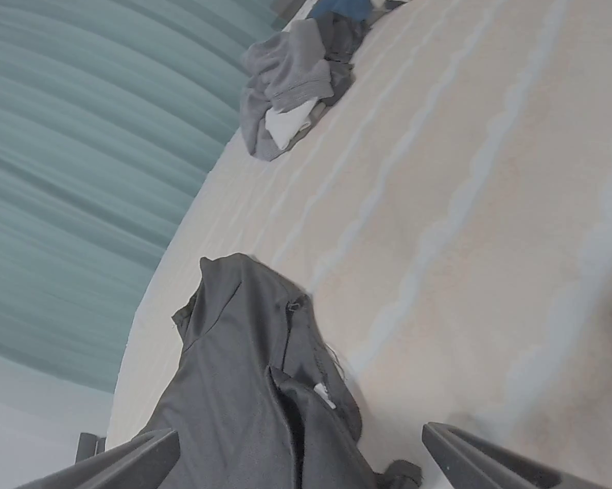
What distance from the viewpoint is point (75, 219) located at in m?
1.334

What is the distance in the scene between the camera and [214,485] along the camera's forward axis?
163 millimetres

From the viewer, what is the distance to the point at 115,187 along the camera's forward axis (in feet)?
4.508

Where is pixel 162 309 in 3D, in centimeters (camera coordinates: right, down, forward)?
(-40.8, 17.2, 67.8)

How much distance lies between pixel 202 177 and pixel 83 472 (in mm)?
1686

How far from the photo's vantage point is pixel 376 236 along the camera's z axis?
0.605 ft

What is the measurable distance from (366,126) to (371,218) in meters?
0.129

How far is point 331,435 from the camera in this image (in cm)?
11.7

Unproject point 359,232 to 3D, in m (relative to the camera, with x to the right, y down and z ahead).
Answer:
(0.040, -0.010, 0.202)

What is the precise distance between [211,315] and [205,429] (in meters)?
0.155

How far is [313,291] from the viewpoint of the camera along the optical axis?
0.680ft

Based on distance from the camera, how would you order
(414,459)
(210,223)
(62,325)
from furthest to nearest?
(62,325) → (210,223) → (414,459)

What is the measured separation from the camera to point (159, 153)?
1413 millimetres

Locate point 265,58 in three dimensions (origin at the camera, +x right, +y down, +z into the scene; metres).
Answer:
(-0.058, -0.293, 0.381)

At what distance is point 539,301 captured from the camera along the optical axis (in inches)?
3.45

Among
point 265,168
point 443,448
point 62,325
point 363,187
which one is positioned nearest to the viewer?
point 443,448

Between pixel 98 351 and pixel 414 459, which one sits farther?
pixel 98 351

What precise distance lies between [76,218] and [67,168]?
1.034 ft

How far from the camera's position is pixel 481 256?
0.119 m

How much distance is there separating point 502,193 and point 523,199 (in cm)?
1.3

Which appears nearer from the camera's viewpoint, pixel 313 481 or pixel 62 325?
pixel 313 481

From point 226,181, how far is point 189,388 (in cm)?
59.7

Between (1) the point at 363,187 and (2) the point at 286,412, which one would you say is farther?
(1) the point at 363,187
